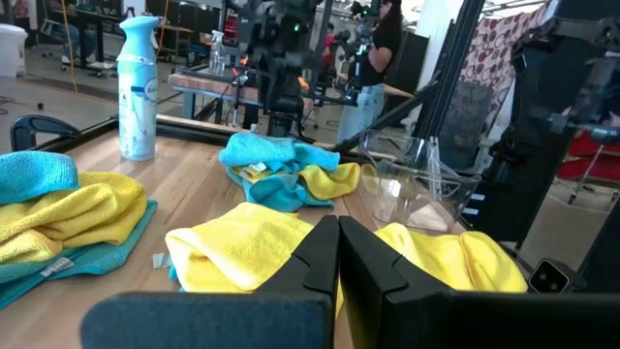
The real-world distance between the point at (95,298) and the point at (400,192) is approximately 424 mm.
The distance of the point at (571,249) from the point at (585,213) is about 946 mm.
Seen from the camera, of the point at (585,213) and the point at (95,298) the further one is the point at (585,213).
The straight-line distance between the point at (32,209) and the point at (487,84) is 3136 mm.
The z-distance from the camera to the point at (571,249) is 2439 mm.
